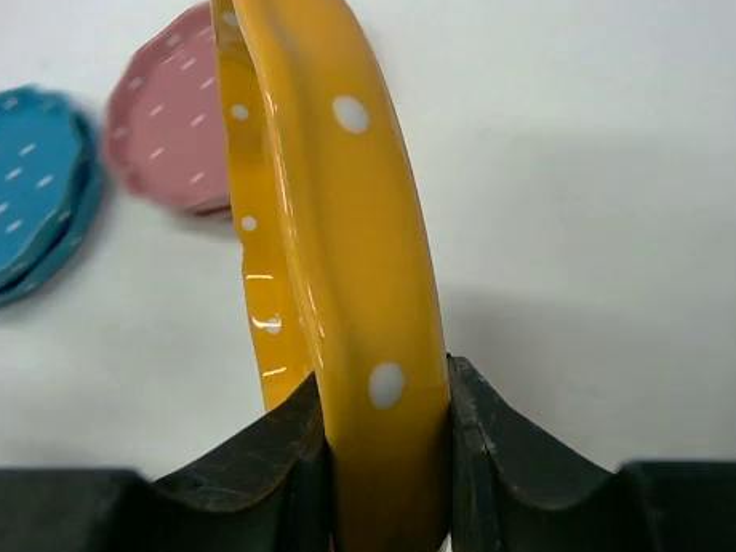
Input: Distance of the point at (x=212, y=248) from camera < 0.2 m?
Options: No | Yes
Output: No
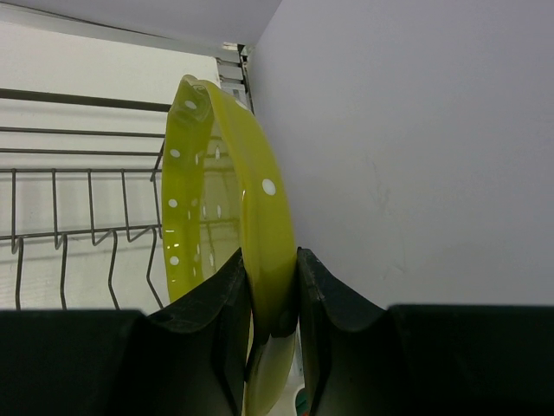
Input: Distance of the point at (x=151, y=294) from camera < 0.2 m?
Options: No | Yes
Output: No
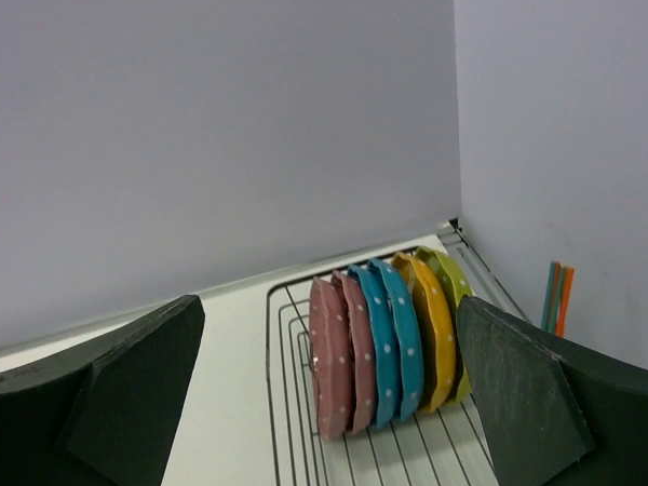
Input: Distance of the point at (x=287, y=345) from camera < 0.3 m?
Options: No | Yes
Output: No
